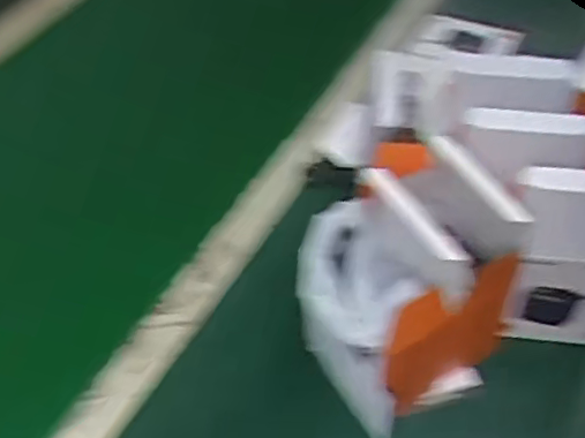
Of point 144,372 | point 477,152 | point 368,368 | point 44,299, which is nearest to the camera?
point 368,368

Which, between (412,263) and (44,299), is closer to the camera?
(412,263)

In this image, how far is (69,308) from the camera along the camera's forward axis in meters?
0.85

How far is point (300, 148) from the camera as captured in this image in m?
0.72

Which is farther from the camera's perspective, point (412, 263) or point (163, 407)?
point (163, 407)

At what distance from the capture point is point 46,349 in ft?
2.89

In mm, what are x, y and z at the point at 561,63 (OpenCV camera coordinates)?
(212, -122, 554)

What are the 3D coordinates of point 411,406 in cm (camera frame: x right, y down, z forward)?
(9.3, 14.6, 55.3)

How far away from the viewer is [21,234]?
76.9 cm

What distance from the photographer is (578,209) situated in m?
0.49

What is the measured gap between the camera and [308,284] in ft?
1.64

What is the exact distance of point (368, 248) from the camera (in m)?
0.51

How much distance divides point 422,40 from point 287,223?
0.780ft

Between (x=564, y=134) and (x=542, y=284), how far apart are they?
0.12 metres

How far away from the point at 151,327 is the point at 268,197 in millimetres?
183

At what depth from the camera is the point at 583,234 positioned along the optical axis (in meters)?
0.50

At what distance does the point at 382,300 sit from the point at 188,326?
0.21m

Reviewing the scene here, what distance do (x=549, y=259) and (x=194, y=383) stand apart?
0.967 ft

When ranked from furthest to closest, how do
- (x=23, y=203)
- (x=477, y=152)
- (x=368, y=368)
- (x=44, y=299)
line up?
1. (x=44, y=299)
2. (x=23, y=203)
3. (x=477, y=152)
4. (x=368, y=368)

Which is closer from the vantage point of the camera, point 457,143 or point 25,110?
point 457,143

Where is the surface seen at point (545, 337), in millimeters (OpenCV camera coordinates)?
(210, 98, 586)

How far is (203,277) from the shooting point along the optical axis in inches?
25.56

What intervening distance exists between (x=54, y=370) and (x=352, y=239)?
0.54 metres
